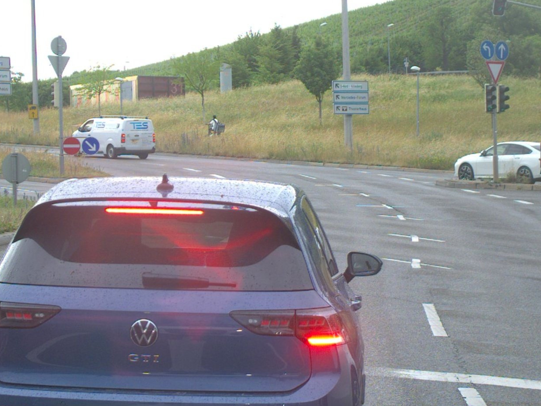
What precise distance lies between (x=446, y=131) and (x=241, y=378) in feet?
232

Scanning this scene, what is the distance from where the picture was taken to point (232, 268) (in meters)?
5.83

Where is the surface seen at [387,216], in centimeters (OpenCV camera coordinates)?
(249, 29, 3229)

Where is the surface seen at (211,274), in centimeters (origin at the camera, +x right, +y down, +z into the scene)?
(-23, 27, 583)

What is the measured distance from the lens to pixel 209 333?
578 cm

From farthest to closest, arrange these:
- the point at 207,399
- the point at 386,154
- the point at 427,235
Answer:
the point at 386,154, the point at 427,235, the point at 207,399

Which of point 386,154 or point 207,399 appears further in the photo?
point 386,154

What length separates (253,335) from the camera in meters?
5.76

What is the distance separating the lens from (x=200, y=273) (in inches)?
230

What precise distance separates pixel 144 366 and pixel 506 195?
116 ft

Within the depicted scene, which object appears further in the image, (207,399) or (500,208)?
(500,208)

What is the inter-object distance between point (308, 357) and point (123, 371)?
28.1 inches

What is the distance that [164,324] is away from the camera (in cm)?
577

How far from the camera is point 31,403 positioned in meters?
5.67

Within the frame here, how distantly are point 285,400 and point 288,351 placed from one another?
19cm

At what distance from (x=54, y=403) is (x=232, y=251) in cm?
89

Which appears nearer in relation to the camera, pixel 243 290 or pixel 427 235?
pixel 243 290

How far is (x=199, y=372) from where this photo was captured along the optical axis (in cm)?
574

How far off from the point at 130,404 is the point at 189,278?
528mm

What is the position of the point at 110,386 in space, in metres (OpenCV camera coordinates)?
(-0.61, 0.70, 5.73)

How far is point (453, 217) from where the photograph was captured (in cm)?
3189

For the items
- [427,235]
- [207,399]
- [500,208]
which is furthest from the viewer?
[500,208]

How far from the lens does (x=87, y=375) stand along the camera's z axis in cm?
574
